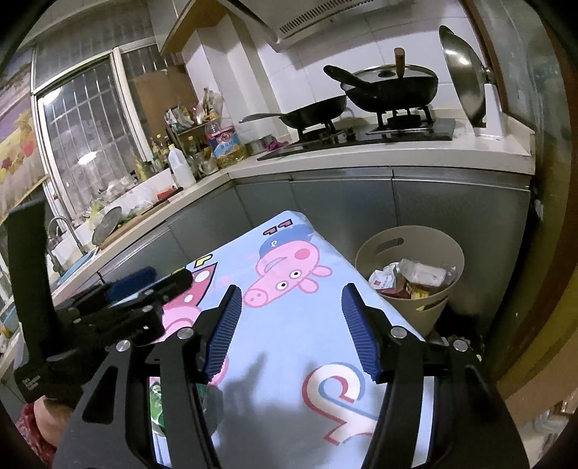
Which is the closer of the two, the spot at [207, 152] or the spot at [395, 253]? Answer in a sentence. In the depth comparison of the spot at [207, 152] and the spot at [395, 253], the closer one is the spot at [395, 253].
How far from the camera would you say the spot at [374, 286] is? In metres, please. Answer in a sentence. Looking through the camera, the spot at [374, 286] is about 0.409m away.
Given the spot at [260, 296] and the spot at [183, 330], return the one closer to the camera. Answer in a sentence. Checking the spot at [260, 296] against the spot at [183, 330], the one with less depth is the spot at [183, 330].
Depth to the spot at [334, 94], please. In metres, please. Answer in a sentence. Along the camera's viewing axis, the spot at [334, 94] is 0.955m out.
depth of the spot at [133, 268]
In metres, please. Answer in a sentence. The range from the camera to the spot at [133, 268] is 0.737m.
